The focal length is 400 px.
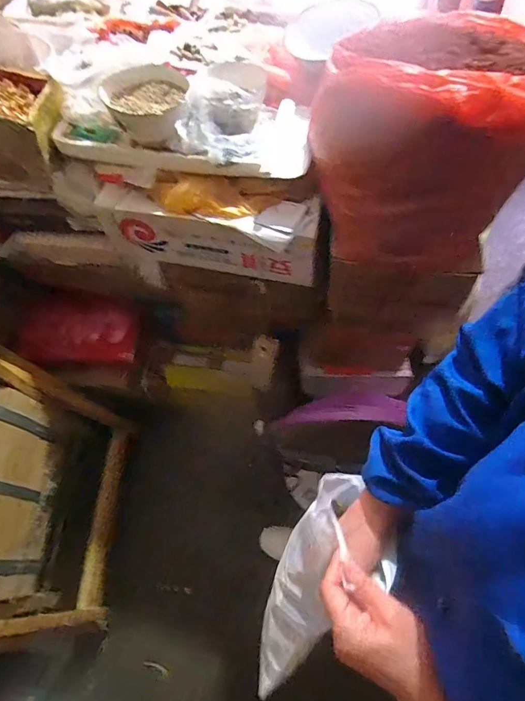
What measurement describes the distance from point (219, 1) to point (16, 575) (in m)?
1.57

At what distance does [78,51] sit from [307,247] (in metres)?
0.61

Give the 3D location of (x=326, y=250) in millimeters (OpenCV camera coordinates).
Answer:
(122, -182, 719)

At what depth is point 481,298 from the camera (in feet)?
4.77

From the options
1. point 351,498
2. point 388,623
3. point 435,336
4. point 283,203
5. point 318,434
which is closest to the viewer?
point 388,623

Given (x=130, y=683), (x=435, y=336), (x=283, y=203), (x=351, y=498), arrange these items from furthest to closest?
(x=435, y=336) → (x=130, y=683) → (x=283, y=203) → (x=351, y=498)

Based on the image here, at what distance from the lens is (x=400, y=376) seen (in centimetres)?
105.5

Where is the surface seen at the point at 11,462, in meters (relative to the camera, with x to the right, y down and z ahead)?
(-0.494, 0.224, 0.840)

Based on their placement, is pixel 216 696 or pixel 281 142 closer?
pixel 281 142

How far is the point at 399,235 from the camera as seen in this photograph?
0.62 m

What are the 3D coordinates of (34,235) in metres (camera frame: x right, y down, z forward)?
(-0.451, -0.231, 0.857)

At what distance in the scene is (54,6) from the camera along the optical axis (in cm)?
110.2

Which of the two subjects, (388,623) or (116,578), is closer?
(388,623)

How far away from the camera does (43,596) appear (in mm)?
954

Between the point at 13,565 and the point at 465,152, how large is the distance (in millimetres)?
1065

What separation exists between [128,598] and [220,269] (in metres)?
0.93

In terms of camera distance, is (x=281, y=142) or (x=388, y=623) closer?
(x=388, y=623)

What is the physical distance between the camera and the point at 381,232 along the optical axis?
626 mm

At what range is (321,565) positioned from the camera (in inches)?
15.09

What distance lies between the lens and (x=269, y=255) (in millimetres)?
759

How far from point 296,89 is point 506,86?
1.391ft

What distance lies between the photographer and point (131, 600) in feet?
3.66

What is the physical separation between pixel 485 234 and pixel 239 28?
30.95 inches
